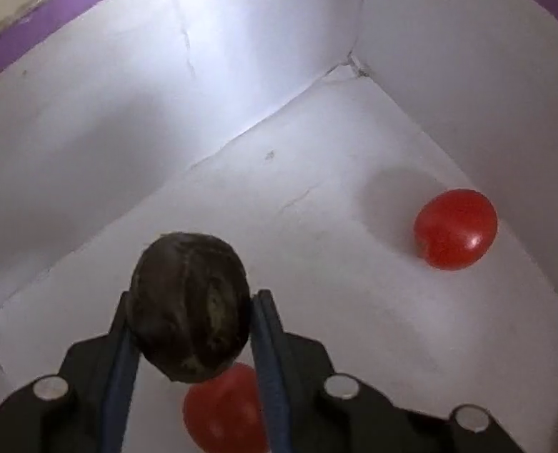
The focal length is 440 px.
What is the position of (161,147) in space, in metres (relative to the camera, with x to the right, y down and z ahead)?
(-0.049, -0.033, 0.176)

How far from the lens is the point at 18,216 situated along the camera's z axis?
0.14 metres

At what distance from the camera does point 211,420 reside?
14.6cm

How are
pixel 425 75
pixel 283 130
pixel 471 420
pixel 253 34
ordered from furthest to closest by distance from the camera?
pixel 283 130 > pixel 425 75 > pixel 253 34 > pixel 471 420

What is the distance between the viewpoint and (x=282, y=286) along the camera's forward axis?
0.19m

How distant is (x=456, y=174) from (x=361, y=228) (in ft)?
0.19

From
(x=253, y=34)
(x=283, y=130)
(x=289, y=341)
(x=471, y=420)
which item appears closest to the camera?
(x=471, y=420)

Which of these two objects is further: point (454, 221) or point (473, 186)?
point (473, 186)

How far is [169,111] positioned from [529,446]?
22.7 centimetres

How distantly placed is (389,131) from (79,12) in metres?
0.15

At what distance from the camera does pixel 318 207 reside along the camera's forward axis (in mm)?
197

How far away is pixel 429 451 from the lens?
72mm

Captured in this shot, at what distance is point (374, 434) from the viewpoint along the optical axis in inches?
2.77

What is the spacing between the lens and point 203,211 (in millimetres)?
194

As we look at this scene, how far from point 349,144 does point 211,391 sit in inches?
4.99

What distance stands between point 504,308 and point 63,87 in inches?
8.07

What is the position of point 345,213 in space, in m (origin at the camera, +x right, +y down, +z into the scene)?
(0.030, -0.005, 0.196)

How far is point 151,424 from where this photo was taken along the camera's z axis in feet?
0.54

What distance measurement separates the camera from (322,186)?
200 mm

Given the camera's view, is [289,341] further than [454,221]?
No

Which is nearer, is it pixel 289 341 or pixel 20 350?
pixel 289 341

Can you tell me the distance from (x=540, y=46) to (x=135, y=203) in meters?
0.18

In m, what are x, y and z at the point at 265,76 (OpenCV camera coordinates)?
(-0.005, -0.066, 0.186)
